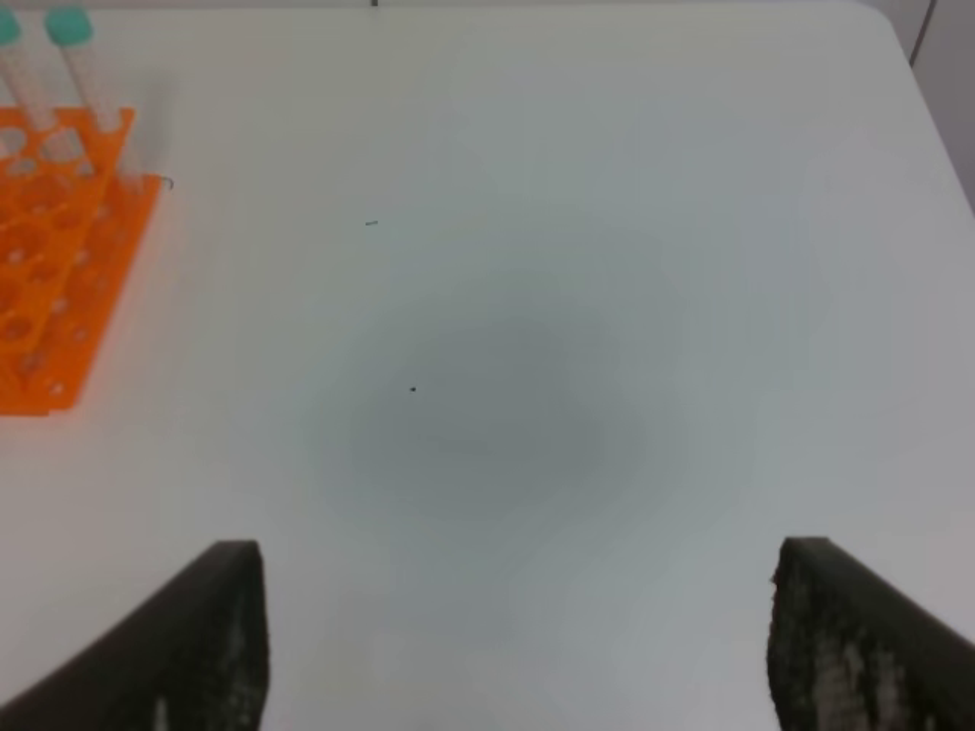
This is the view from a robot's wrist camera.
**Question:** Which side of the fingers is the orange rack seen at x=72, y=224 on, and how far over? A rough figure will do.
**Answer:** 20 centimeters left

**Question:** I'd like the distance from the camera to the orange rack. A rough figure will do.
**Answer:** Roughly 47 centimeters

